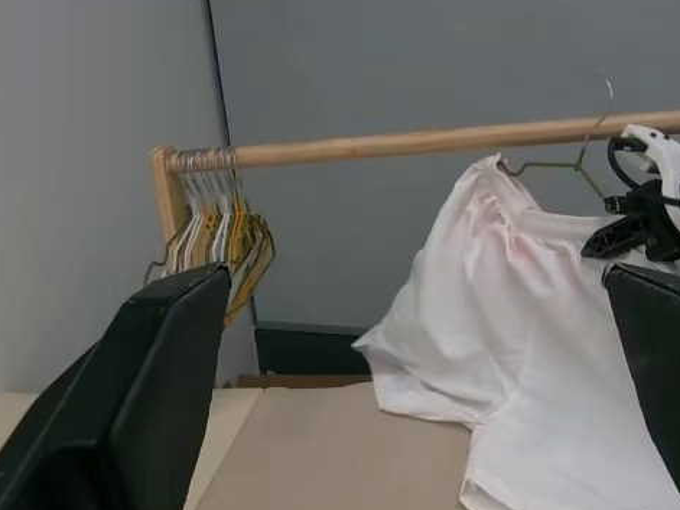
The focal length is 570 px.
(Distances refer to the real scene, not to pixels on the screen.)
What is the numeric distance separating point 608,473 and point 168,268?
0.56m

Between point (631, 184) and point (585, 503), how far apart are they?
0.984 ft

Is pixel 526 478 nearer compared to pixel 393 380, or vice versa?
pixel 526 478

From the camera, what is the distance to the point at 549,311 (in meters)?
0.61

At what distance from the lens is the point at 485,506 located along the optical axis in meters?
0.51

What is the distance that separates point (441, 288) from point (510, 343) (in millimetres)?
100

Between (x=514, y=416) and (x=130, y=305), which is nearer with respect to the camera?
(x=130, y=305)

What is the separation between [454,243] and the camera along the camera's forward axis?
650 mm

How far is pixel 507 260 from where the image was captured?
0.62 meters

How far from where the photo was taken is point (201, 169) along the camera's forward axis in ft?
2.52

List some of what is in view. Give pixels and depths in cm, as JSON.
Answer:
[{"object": "wooden rail", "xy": [478, 137], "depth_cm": 68.2}]

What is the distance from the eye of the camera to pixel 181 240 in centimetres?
76.7

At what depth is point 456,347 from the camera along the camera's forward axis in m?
0.66

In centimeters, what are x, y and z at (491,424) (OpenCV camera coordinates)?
(16.9, 18.9, 62.7)

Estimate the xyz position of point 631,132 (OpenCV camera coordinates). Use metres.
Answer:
(0.274, -0.116, 0.520)

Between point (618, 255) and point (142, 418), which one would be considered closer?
point (142, 418)

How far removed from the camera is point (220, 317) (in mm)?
100

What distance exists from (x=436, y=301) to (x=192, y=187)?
0.38 m
